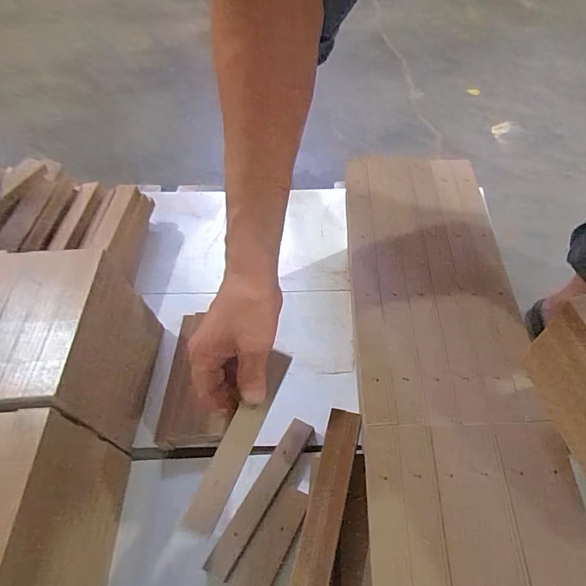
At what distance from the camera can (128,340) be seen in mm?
519

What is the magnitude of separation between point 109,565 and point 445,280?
1.473 ft

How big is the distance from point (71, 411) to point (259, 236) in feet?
0.77

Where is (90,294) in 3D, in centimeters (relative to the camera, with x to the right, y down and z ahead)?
(-20.2, 0.8, 46.3)

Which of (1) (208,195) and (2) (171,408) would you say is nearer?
(2) (171,408)

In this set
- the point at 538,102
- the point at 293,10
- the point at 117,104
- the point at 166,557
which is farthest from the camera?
the point at 117,104

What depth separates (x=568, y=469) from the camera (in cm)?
27.5

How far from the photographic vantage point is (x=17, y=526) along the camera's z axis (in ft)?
1.05

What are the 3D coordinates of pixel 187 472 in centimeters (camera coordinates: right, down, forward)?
(-11.6, 20.5, 46.6)

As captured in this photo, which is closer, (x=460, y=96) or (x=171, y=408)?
(x=171, y=408)

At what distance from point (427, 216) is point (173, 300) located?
0.39 meters

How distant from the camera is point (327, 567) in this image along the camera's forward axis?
304 mm

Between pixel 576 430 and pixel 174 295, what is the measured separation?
0.56 m

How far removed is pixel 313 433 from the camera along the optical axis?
0.47 meters

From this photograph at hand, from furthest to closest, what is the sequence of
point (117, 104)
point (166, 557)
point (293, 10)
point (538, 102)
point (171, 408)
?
point (117, 104) > point (538, 102) > point (171, 408) > point (166, 557) > point (293, 10)

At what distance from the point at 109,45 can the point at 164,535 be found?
1.79 meters

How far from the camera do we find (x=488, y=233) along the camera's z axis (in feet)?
1.48

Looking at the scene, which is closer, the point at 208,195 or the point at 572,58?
the point at 208,195

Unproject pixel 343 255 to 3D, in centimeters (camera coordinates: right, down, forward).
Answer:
(8.2, -5.3, 65.5)

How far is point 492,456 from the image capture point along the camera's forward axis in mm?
293

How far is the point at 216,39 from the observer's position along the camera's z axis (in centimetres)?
36.5

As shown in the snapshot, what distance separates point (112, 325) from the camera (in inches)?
19.36

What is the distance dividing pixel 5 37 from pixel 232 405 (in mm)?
1768
